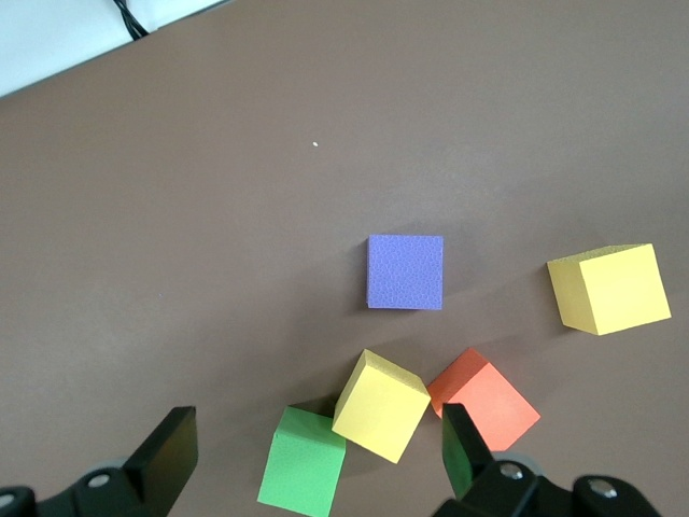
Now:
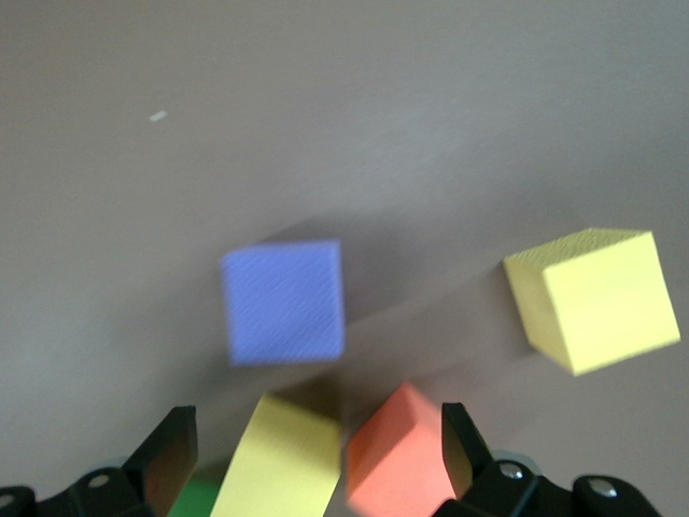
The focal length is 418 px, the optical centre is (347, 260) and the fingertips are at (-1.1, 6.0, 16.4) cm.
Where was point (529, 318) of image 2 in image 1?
[564, 303]
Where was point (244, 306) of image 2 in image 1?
[380, 269]
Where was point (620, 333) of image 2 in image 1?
[630, 310]
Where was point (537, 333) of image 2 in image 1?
[570, 312]
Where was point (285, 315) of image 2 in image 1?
[406, 278]
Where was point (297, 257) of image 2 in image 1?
[418, 241]
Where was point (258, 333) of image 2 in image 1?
[388, 288]
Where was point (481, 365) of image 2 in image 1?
[527, 338]
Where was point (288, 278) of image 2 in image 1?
[410, 254]
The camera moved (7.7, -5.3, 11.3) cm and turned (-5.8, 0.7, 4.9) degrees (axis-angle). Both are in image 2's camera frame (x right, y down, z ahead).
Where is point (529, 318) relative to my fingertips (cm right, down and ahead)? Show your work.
Same point in image 1: (564, 303)
Lens distortion: small
Without the rotation = (564, 303) rotated by (5.8, -0.7, -4.9) degrees = (558, 242)
Disparity in y = 242 - 318 = -76 px
Pixels from centre = 242 - 260 = -18 px
Depth = (focal length * move down - pixels from centre * move ahead) / disparity = (418 * (-5.3) - (-18) * 11.3) / (-76) = (-2215.4 - (-203.4)) / (-76) = -2012 / (-76) = 26.5 cm
Right of the camera = (x - centre x) * depth / focal length = (529 - 347) * 26.5 / 418 = 11.5 cm
Down from the camera = (y - centre y) * depth / focal length = (318 - 260) * 26.5 / 418 = 3.7 cm
From the fingertips = (right, down, depth) - fingertips = (11.5, 3.7, 26.5) - (-1.1, 6.0, 16.4) = (12.6, -2.3, 10.1) cm
Between the fingers? no
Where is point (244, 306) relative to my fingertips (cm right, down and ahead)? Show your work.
Same point in image 1: (380, 269)
Lens distortion: small
Without the rotation = (380, 269) rotated by (5.8, -0.7, -4.9) degrees = (374, 224)
Disparity in x = 374 - 244 = 130 px
Pixels from centre = 374 - 347 = 27 px
Depth = (focal length * move right - pixels from centre * move ahead) / disparity = (418 * 7.7 - 27 * 11.3) / 130 = (3218.6 - 305.1) / 130 = 2913.5 / 130 = 22.4 cm
Right of the camera = (x - centre x) * depth / focal length = (244 - 347) * 22.4 / 418 = -5.5 cm
Down from the camera = (y - centre y) * depth / focal length = (306 - 260) * 22.4 / 418 = 2.5 cm
From the fingertips = (right, down, depth) - fingertips = (-5.5, 2.5, 22.4) - (-1.1, 6.0, 16.4) = (-4.4, -3.5, 6.0) cm
Between the fingers? no
